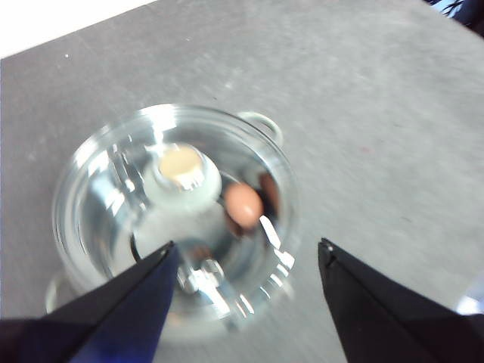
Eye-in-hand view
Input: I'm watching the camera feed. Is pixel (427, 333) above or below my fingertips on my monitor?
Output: below
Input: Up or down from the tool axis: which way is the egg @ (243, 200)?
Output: down
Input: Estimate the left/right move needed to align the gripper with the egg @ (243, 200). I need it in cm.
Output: left 0.5 centimetres
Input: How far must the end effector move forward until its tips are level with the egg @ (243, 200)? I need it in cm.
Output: 27.0 centimetres
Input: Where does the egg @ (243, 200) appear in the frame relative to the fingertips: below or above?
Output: above
